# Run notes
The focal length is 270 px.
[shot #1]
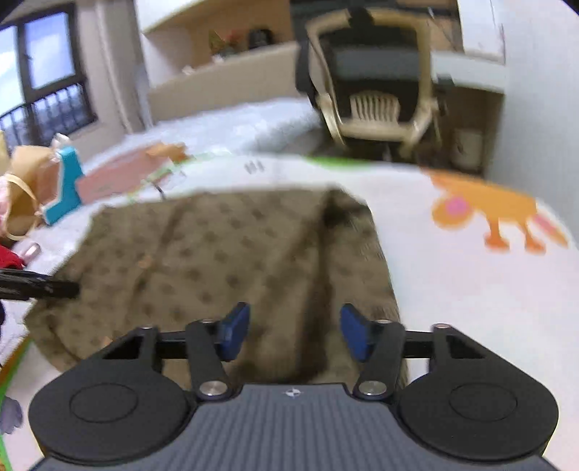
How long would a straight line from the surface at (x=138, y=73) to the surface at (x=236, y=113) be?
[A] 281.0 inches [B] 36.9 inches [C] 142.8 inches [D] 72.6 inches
D
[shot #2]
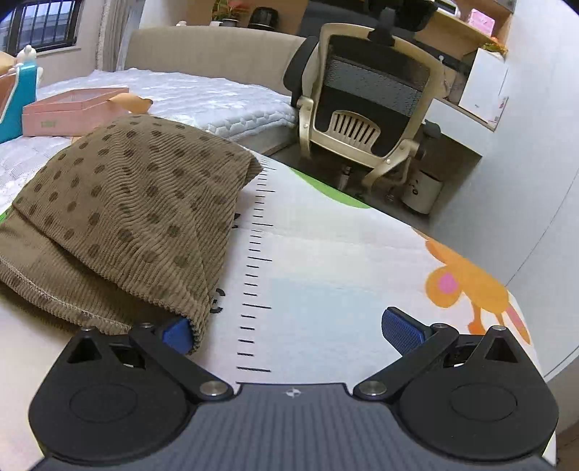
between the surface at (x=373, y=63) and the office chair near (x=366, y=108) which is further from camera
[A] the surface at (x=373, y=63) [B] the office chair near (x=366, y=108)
B
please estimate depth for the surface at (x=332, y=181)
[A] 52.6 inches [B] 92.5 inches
A
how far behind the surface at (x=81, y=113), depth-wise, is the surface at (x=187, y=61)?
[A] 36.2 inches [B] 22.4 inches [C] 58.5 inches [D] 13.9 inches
A
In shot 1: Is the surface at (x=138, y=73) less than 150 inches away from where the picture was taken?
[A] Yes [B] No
A
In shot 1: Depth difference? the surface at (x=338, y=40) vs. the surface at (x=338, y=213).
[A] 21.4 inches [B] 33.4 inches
A
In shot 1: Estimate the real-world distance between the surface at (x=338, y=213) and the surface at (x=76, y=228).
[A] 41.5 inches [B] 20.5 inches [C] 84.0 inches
B
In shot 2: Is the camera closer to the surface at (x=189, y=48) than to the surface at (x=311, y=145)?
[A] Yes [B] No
B
